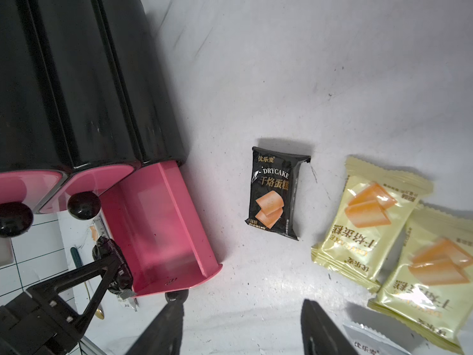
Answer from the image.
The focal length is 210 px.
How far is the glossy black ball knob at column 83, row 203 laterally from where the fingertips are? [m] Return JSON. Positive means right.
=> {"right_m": -0.175}
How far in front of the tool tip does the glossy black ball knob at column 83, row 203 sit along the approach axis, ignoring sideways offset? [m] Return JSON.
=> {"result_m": 0.137}
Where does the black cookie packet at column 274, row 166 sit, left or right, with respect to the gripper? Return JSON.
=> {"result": "right"}
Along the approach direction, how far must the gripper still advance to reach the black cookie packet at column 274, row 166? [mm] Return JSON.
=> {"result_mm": 112}
